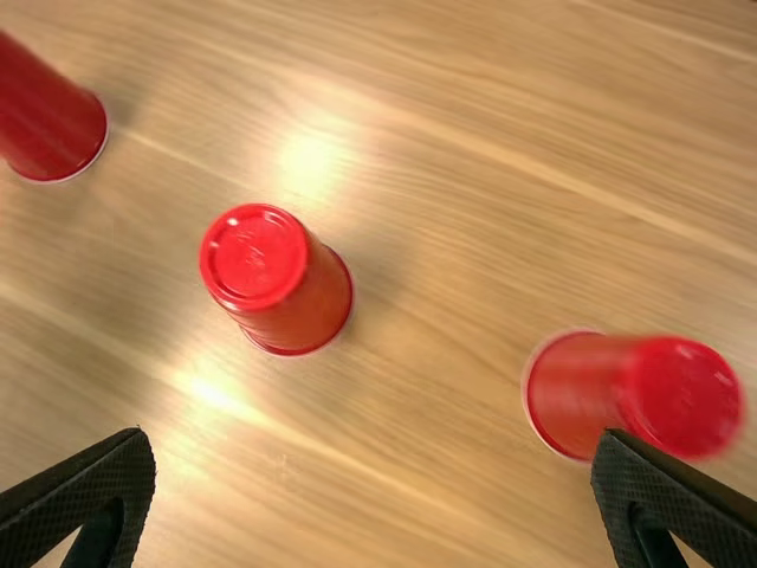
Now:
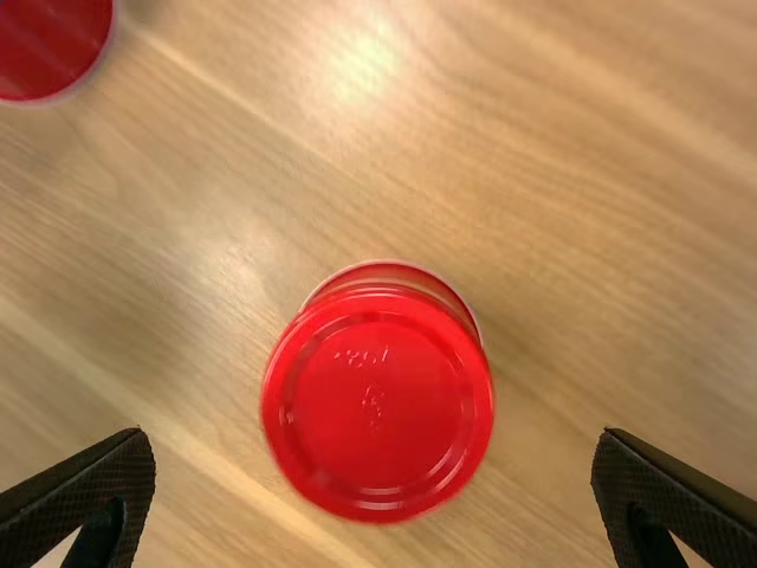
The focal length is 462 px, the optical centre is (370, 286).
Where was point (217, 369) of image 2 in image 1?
[187, 323]
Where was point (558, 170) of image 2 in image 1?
[384, 171]
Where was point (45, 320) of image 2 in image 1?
[71, 311]
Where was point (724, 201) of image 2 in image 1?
[483, 173]
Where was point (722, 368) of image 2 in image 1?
[502, 268]
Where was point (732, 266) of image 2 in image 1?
[496, 208]
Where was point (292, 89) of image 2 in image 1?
[220, 150]
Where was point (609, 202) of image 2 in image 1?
[417, 184]
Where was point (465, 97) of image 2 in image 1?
[323, 139]
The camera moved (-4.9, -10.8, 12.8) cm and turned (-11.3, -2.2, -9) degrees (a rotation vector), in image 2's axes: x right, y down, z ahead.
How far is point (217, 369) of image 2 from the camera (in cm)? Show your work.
Same point in image 1: (187, 323)
Lens distortion: small
With the camera's turn undone = (187, 323) rotated by (11.3, 2.2, 9) degrees = (209, 204)
Disparity in y = 204 - 369 = -165 px
Pixels from centre = 204 - 286 = -82 px
Depth = (focal length * move down - pixels from centre * move ahead) / disparity = (462 * (-10.8) - (-82) * 12.8) / (-165) = (-4989.6 - (-1049.6)) / (-165) = -3940 / (-165) = 23.9 cm
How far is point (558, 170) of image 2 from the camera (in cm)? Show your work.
Same point in image 1: (384, 171)
Lens distortion: small
With the camera's turn undone = (384, 171) rotated by (11.3, 2.2, 9) degrees = (430, 73)
Disparity in x = 430 - 558 = -128 px
Pixels from centre = 430 - 370 = 60 px
Depth = (focal length * move right - pixels from centre * move ahead) / disparity = (462 * (-4.9) - 60 * 12.8) / (-128) = (-2263.8 - 768) / (-128) = -3031.8 / (-128) = 23.7 cm
